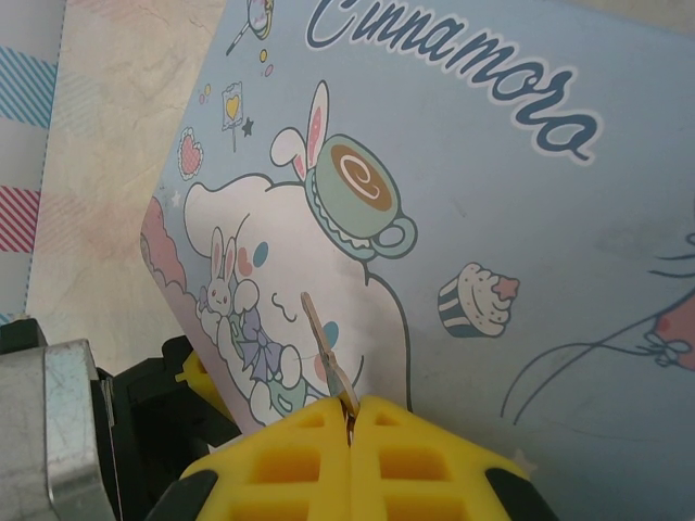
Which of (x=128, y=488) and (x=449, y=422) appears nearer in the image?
(x=449, y=422)

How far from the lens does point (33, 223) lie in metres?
0.597

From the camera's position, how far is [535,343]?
0.242ft

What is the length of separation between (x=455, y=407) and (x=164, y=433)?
0.127 metres

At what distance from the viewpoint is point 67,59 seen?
50.3 centimetres

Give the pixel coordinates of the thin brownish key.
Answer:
(324, 347)

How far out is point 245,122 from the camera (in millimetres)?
133

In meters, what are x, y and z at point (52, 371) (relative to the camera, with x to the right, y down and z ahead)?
(-0.069, 0.026, 0.100)

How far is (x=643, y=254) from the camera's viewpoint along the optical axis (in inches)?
2.57

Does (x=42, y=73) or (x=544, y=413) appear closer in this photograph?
(x=544, y=413)

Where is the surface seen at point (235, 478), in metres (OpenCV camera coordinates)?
(-0.016, 0.032, 0.063)

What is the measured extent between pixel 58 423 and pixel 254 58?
11.2 centimetres

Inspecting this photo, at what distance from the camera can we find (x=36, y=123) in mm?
580

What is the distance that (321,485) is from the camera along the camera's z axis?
0.198 ft

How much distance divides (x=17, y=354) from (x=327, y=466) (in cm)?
8.5

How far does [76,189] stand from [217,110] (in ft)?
1.284

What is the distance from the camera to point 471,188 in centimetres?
8.1

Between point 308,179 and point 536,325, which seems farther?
point 308,179
